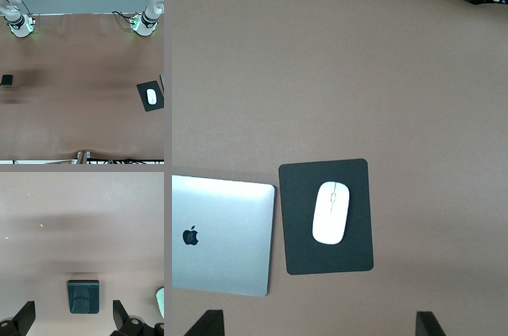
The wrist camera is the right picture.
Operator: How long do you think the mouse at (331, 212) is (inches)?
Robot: Roughly 4.5 inches.
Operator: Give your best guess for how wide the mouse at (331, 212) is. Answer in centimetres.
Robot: Roughly 5.8 centimetres.
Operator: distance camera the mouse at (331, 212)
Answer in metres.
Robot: Roughly 0.589 metres.
